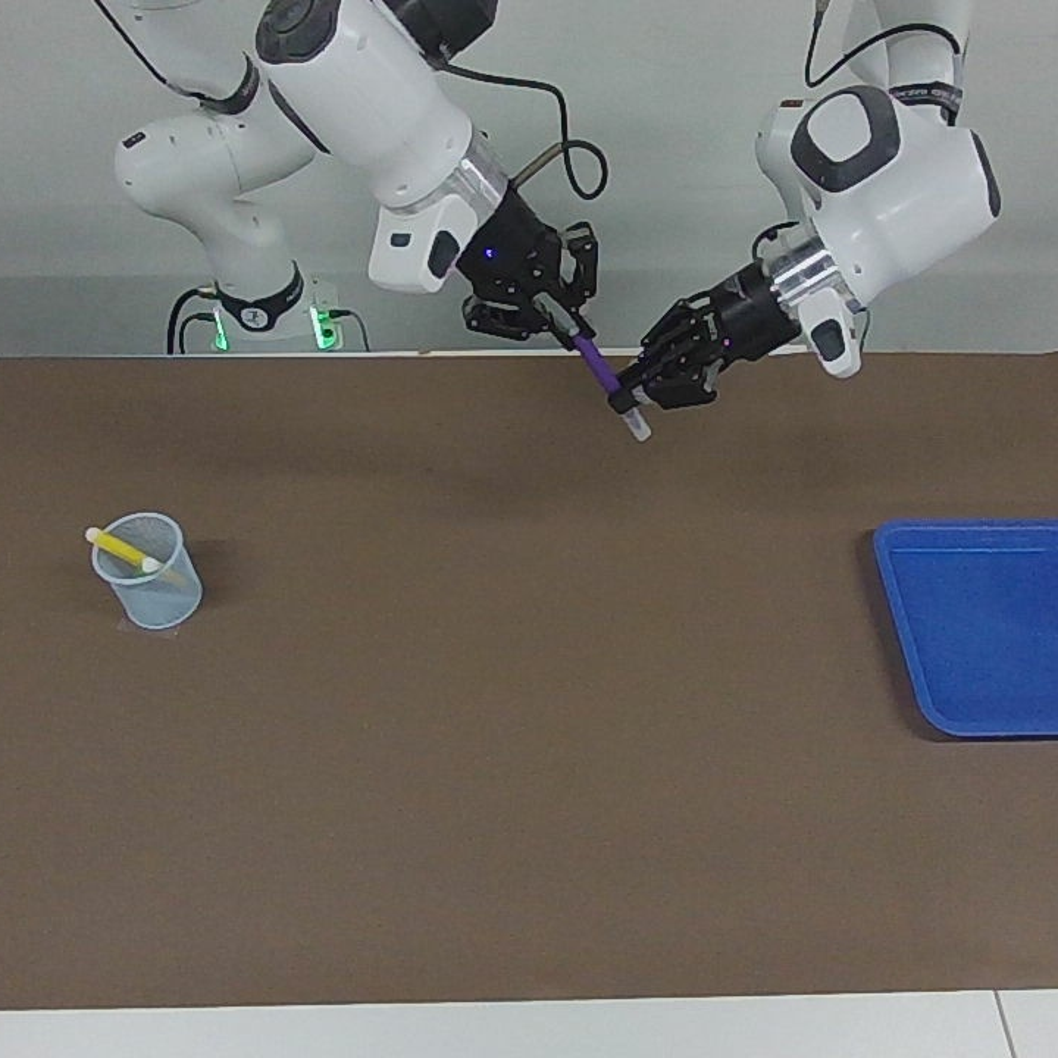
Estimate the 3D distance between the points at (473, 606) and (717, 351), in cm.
41.1
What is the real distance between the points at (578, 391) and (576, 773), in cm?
52.5
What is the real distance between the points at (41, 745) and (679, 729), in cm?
64.8
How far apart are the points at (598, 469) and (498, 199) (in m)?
0.517
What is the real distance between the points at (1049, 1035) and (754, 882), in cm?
26.8
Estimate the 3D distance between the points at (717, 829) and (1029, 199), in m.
1.569
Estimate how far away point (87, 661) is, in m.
0.965
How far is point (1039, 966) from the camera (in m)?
0.805
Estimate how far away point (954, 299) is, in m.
2.021
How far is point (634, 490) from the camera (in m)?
1.112
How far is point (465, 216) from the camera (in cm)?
63.8
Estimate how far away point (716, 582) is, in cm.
103.9
